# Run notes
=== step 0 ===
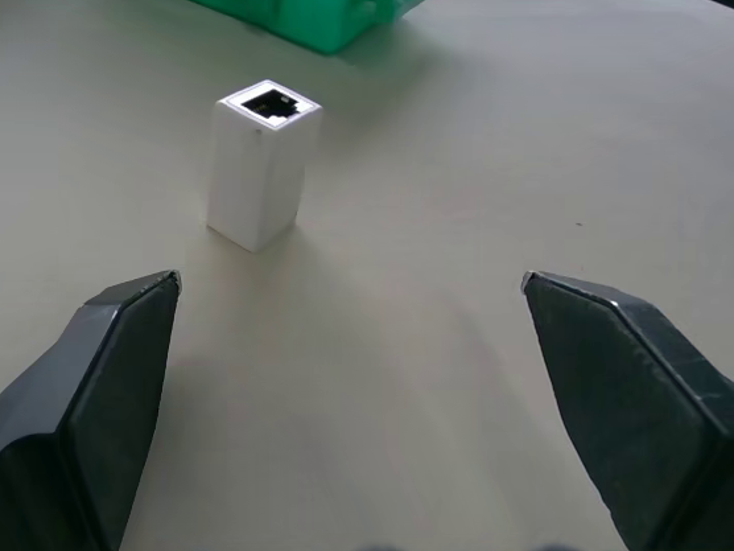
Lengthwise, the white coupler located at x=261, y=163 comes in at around 4.1 cm.
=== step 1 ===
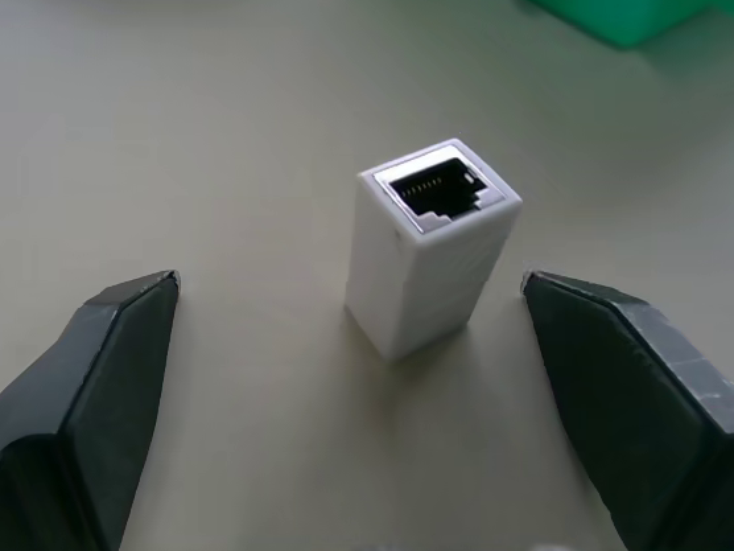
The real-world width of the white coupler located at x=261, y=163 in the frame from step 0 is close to 2.5 cm.
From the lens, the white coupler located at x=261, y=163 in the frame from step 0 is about 11.5 cm away.
